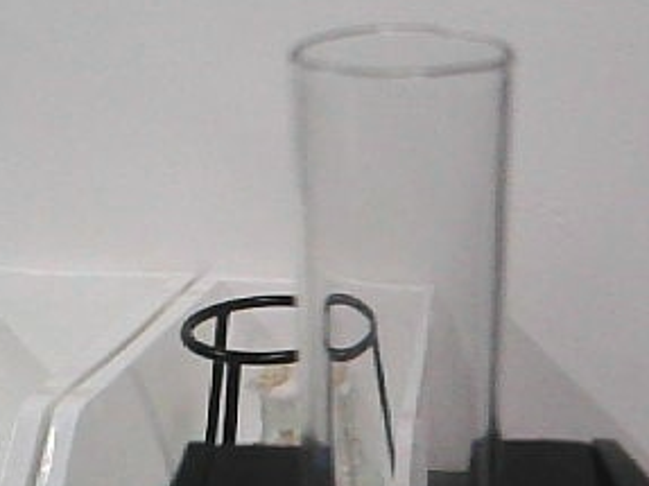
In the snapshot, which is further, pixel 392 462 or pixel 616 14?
pixel 616 14

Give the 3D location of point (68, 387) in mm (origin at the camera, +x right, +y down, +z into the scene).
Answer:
(-110, 63, 496)

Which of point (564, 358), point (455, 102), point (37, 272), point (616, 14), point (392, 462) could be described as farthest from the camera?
point (37, 272)

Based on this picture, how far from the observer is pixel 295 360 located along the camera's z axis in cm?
48.5

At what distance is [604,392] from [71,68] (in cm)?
34.6

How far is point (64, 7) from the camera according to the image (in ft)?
2.045

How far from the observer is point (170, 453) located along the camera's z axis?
0.561m

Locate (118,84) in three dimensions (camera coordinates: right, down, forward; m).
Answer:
(-0.114, -0.088, 0.629)

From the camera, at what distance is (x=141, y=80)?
24.61 inches

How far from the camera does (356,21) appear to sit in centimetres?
58.9

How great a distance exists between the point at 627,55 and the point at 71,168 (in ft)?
1.034

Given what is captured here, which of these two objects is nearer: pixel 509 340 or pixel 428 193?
pixel 428 193

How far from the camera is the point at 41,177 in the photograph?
2.151 feet

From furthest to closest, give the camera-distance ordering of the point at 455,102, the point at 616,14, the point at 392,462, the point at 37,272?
the point at 37,272 > the point at 616,14 > the point at 392,462 > the point at 455,102

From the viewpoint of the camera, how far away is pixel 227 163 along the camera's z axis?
62.7 cm

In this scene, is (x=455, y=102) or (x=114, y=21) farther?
(x=114, y=21)

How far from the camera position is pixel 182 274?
0.649 metres

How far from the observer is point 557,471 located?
0.106m

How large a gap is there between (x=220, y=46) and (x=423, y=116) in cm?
52.1

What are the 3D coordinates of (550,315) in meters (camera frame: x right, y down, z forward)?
(0.124, 0.040, 0.609)
